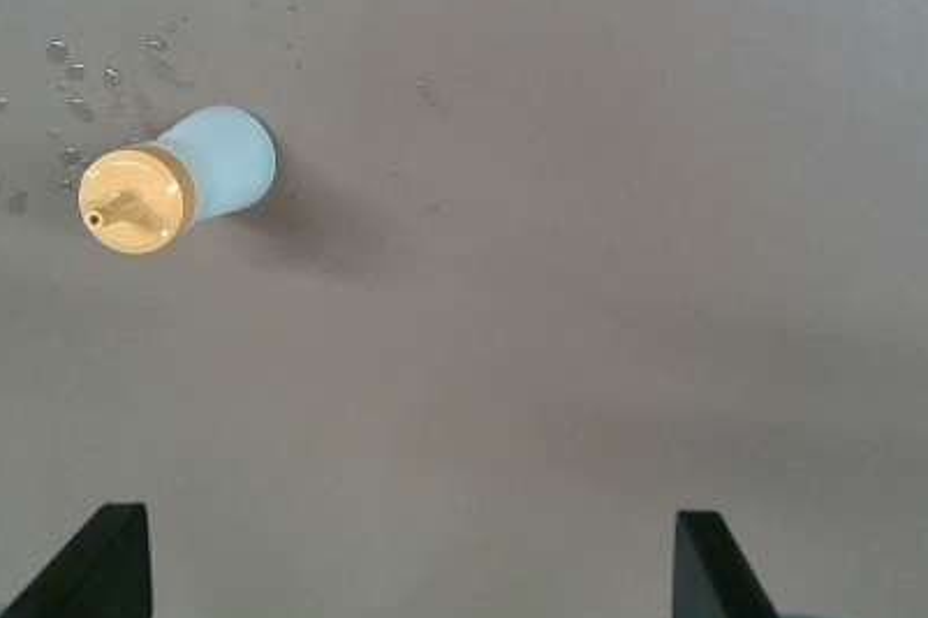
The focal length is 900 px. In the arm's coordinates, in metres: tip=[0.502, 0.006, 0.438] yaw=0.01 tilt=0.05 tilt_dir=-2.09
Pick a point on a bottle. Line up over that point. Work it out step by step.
Bottle: pixel (211, 165)
Going straight down, the gripper lands at: (472, 186)
Offset right in the image ≈ -0.140 m
Offset up in the image ≈ 0.028 m
Image right, in the arm's axes = (cos(yaw), sin(yaw)) = (cos(0.01), sin(0.01)) = (1.000, 0.010)
Image up, in the arm's axes = (-sin(yaw), cos(yaw)) = (-0.010, 1.000)
Move = offset right * image right + offset up * image up = -0.140 * (1.000, 0.010) + 0.028 * (-0.010, 1.000) = (-0.140, 0.027) m
Target = tip + move = (0.502, 0.006) + (-0.140, 0.027) = (0.362, 0.033) m
Distance to move = sqrt((-0.140)^2 + 0.027^2) = 0.143 m
Lined up to begin with (within 0.02 m)? 0.143 >= 0.02, so no
